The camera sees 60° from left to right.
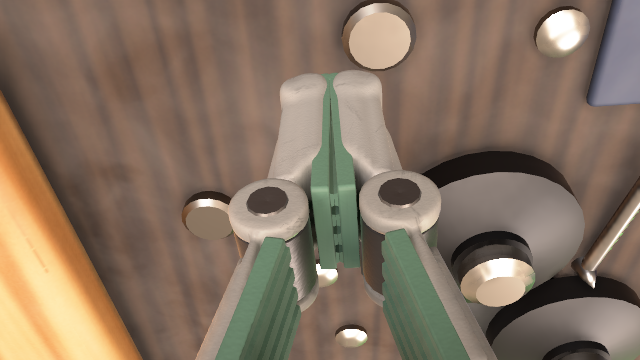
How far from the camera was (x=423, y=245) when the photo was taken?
0.09m

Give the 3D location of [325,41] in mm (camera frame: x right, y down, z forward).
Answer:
(3, -66, 263)

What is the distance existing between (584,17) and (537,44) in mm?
22

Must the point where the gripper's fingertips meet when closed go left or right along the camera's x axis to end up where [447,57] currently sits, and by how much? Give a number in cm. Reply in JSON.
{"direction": "right", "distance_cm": 5.8}

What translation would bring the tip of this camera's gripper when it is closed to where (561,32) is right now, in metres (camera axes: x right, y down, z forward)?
(0.105, -0.058, 0.114)

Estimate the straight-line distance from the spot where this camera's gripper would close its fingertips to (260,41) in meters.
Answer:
0.14

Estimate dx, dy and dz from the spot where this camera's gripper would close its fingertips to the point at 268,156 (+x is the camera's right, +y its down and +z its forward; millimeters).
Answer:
(-32, -4, 172)

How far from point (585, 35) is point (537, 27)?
0.02 meters

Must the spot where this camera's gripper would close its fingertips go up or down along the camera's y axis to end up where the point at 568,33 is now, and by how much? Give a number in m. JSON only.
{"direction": "up", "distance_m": 0.057}

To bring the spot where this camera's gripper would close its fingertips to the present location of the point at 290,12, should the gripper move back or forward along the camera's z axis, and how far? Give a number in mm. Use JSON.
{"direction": "forward", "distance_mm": 117}

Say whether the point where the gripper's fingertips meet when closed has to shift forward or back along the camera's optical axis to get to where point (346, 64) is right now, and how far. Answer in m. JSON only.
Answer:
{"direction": "forward", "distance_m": 0.135}

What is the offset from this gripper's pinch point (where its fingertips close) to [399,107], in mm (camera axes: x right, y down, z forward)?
(38, -28, 151)

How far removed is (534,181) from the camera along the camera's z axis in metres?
0.29

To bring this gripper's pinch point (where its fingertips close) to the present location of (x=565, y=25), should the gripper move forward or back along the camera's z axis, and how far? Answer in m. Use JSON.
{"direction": "forward", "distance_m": 0.113}

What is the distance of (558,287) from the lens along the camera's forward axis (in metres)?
0.36

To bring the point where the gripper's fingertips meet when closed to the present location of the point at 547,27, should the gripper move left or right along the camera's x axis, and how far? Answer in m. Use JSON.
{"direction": "right", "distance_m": 0.100}

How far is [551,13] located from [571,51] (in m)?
0.02

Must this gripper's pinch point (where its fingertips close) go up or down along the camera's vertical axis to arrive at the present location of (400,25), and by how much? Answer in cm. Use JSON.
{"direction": "up", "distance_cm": 5.9}

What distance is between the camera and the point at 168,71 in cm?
27.3

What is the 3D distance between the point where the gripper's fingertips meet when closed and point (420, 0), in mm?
141
